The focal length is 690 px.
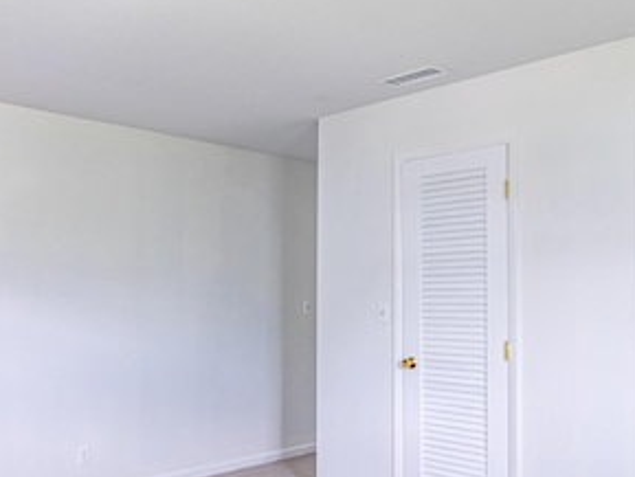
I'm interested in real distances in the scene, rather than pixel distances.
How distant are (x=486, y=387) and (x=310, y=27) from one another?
2.04 metres

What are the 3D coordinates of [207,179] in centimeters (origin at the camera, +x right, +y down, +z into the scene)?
(-84, -44, 520)

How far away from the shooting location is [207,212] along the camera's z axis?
519 cm

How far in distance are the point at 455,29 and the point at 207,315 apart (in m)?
2.87

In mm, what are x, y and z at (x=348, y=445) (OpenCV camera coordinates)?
(184, 1301, 4299)

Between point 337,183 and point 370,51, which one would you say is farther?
point 337,183

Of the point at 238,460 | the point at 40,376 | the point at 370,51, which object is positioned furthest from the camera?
the point at 238,460

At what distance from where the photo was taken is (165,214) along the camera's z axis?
4.91 m

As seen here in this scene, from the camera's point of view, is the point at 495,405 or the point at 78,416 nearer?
the point at 495,405

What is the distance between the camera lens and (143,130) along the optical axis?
4808 millimetres

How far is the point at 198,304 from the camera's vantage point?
5070 millimetres

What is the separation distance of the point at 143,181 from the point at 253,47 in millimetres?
1881

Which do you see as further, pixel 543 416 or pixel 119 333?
pixel 119 333

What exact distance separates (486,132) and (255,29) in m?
1.43

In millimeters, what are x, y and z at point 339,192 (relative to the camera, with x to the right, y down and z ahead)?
(128, -289, 4490)

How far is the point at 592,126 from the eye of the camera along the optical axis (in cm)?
341

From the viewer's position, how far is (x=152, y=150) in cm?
486

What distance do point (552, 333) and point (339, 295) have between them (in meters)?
1.42

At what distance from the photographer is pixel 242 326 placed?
5367 mm

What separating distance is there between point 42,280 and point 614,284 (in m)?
3.21

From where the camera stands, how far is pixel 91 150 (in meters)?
4.51

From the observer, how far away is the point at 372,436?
418cm

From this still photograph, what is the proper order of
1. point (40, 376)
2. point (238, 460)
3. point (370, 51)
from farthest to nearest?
point (238, 460) > point (40, 376) > point (370, 51)
